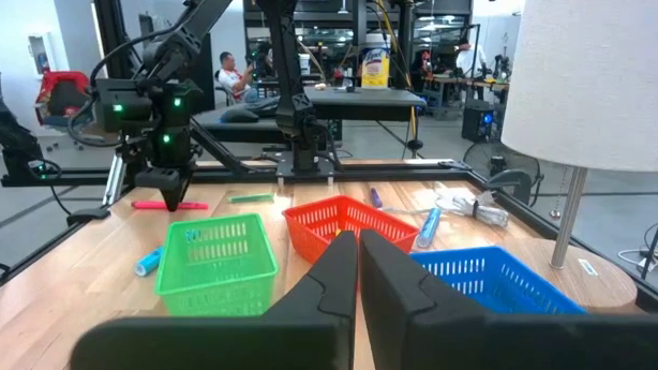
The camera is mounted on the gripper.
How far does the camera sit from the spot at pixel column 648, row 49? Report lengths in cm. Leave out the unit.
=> 25.0
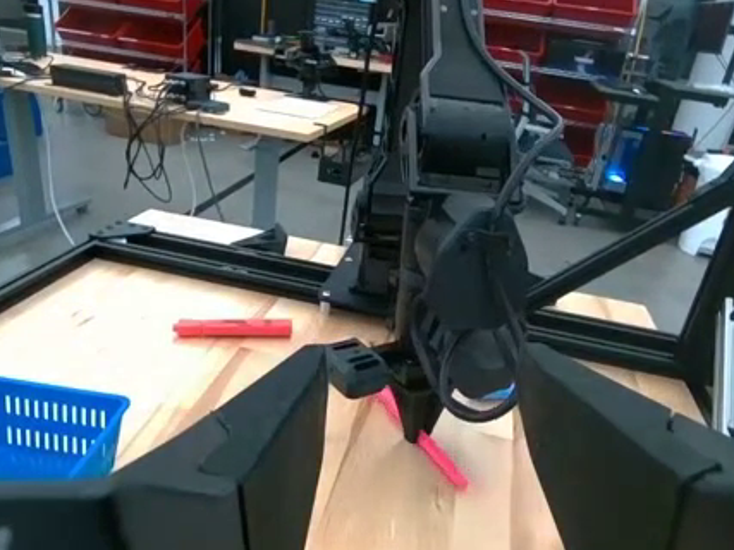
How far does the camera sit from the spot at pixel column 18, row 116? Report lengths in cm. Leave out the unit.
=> 252.2
